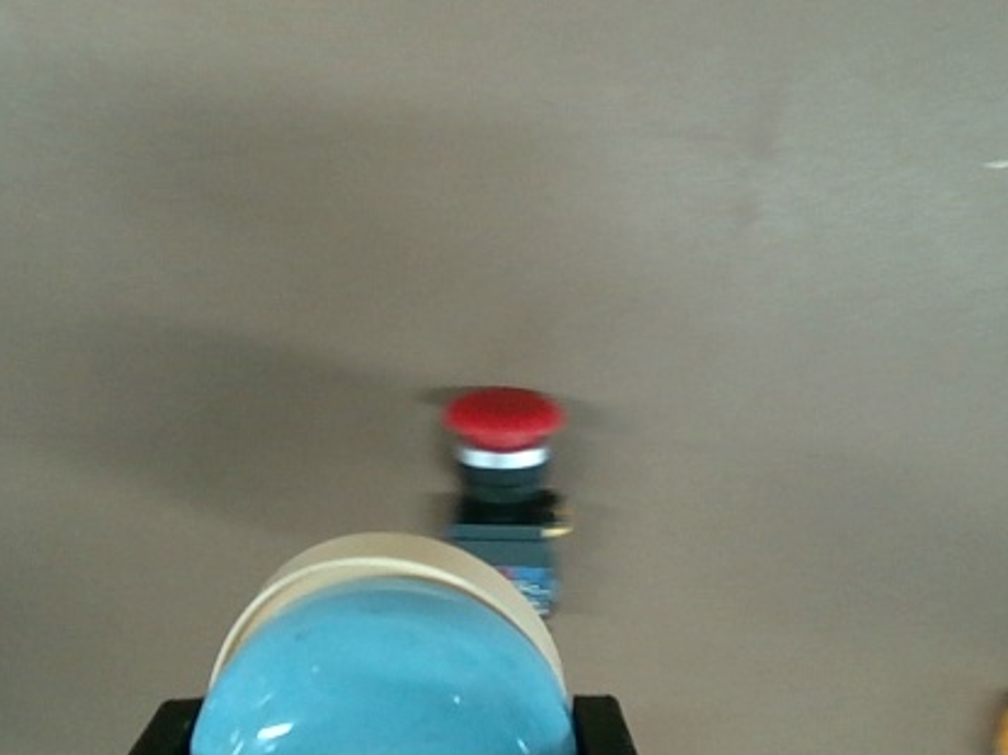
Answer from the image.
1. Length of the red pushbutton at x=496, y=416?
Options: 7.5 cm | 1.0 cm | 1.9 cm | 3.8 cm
3.8 cm
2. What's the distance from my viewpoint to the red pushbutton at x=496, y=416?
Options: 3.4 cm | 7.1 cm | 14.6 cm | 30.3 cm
30.3 cm
